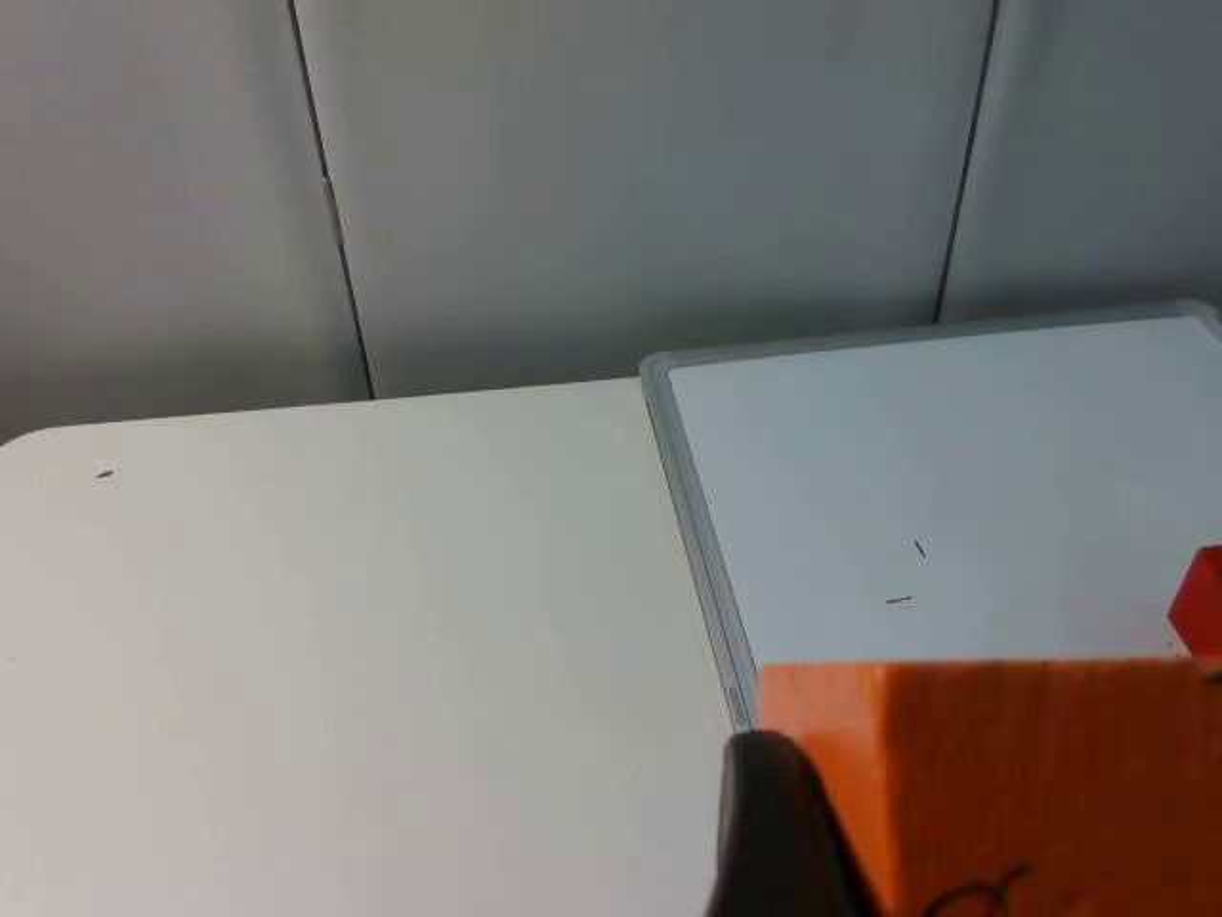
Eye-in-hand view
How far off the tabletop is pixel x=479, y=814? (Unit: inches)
0.0
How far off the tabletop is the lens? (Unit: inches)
18.1
